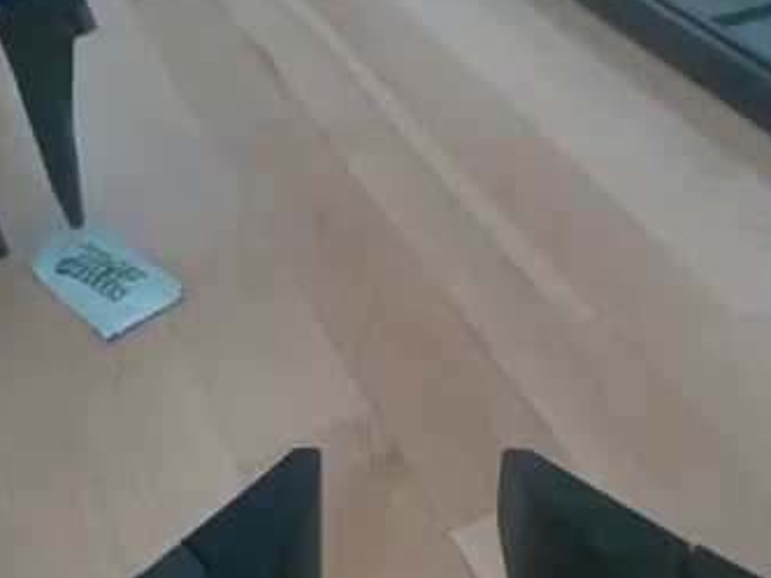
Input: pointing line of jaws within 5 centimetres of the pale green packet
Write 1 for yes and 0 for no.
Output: 0
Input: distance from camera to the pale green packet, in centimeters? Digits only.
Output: 27.8
